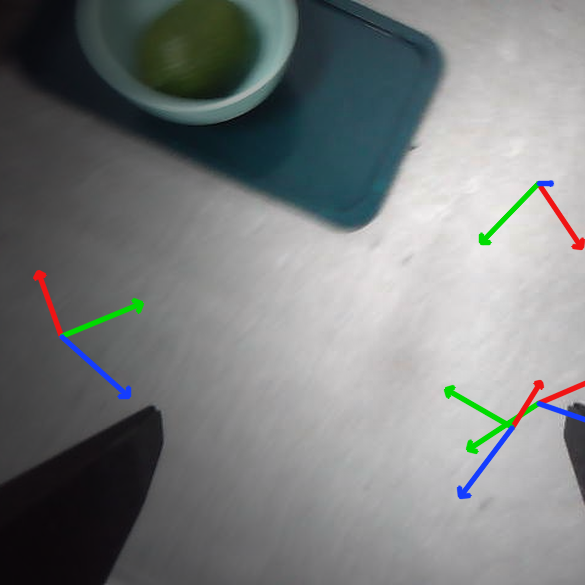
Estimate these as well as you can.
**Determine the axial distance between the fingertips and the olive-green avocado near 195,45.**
261 millimeters

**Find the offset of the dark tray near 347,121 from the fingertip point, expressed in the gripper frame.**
left: 11 millimeters, up: 43 millimeters, forward: 306 millimeters

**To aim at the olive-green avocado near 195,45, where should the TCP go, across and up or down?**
left: 101 millimeters, up: 90 millimeters

